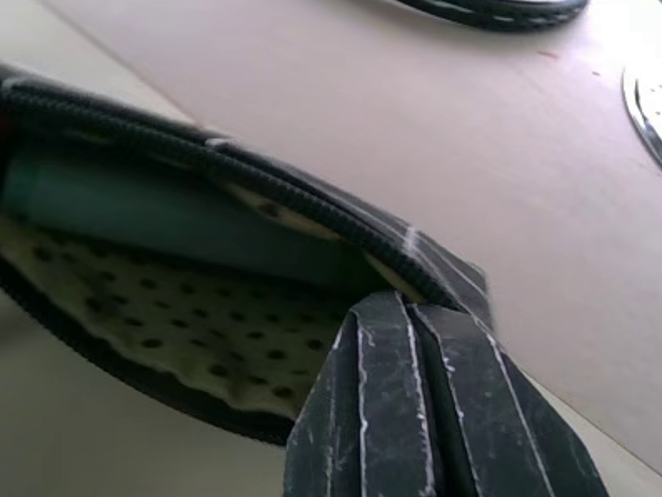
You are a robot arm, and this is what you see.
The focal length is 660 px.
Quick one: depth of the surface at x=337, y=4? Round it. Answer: About 32cm.
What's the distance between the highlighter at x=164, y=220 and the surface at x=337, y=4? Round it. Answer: About 22cm.
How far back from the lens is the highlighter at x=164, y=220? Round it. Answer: About 14cm.
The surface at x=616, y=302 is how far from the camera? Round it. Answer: About 25cm.
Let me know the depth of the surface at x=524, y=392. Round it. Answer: About 7cm.
